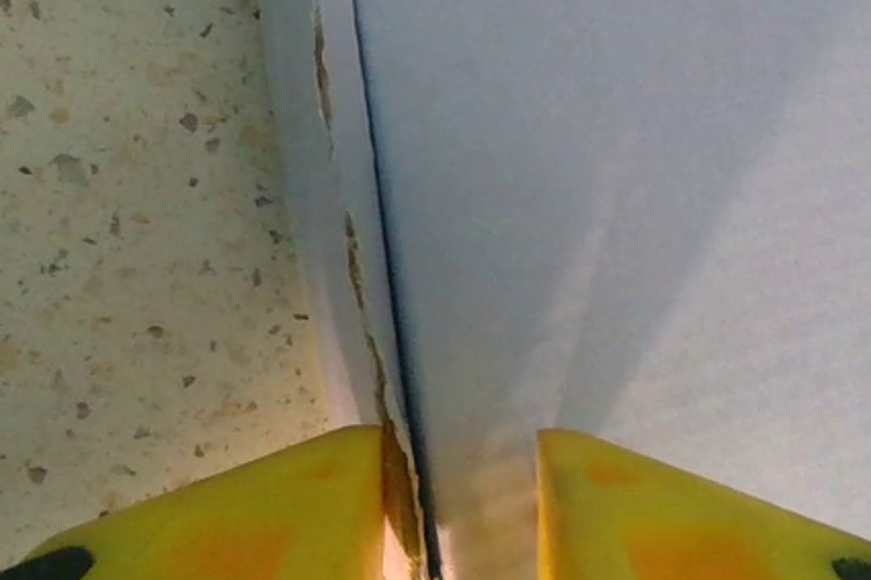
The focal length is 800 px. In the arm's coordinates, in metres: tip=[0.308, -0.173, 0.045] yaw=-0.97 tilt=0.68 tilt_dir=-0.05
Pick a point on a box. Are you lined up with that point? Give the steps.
Box: at (691, 132)
Where the gripper would land, going straight down: (459, 474)
Error right in the picture ≈ 0.033 m
Error up in the picture ≈ 0.041 m
Picture right, in the arm's axes = (cos(yaw), sin(yaw)) = (cos(-0.97), sin(-0.97)) = (0.565, -0.825)
Picture up, in the arm's axes = (-sin(yaw), cos(yaw)) = (0.825, 0.565)
Move = error right × picture right + error up × picture up = 0.033 × (0.565, -0.825) + 0.041 × (0.825, 0.565) = (0.052, -0.004) m
Goal = tip + move = (0.308, -0.173) + (0.052, -0.004) = (0.360, -0.177) m
Length of the move = √(0.052² + (-0.004)²) = 0.052 m
Lined up (within 0.02 m)? 0.052 ≥ 0.02, so no
